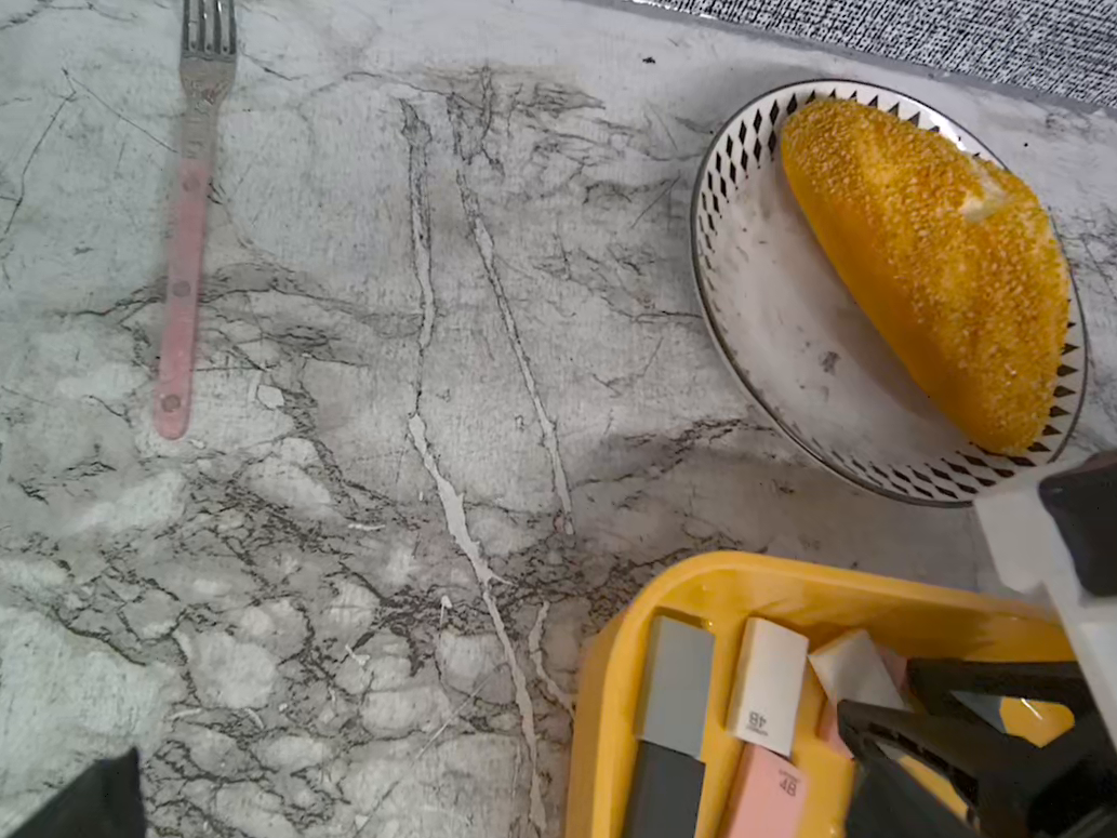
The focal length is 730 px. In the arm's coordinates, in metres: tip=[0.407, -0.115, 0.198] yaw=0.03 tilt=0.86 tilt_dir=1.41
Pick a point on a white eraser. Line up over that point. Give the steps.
White eraser: at (851, 662)
Spot straight below the gripper: (368, 719)
Offset right in the image ≈ 0.183 m
Offset up in the image ≈ 0.019 m
Image right, in the arm's axes = (cos(yaw), sin(yaw)) = (cos(0.03), sin(0.03)) = (1.000, 0.030)
Image up, in the arm's axes = (-sin(yaw), cos(yaw)) = (-0.030, 1.000)
Move = offset right * image right + offset up * image up = 0.183 * (1.000, 0.030) + 0.019 * (-0.030, 1.000) = (0.182, 0.024) m
Goal = tip + move = (0.407, -0.115) + (0.182, 0.024) = (0.589, -0.091) m
Length of the move = sqrt(0.182^2 + 0.024^2) = 0.184 m
Lined up to begin with (within 0.02 m)? 0.184 >= 0.02, so no
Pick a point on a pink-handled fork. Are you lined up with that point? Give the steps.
Pink-handled fork: at (188, 258)
Spot straight below the gripper: (368, 719)
Offset right in the image ≈ -0.082 m
Offset up in the image ≈ 0.164 m
Image right, in the arm's axes = (cos(yaw), sin(yaw)) = (cos(0.03), sin(0.03)) = (1.000, 0.030)
Image up, in the arm's axes = (-sin(yaw), cos(yaw)) = (-0.030, 1.000)
Move = offset right * image right + offset up * image up = -0.082 * (1.000, 0.030) + 0.164 * (-0.030, 1.000) = (-0.087, 0.162) m
Goal = tip + move = (0.407, -0.115) + (-0.087, 0.162) = (0.320, 0.047) m
Length of the move = sqrt((-0.087)^2 + 0.162^2) = 0.184 m
Lined up (within 0.02 m)? 0.184 >= 0.02, so no
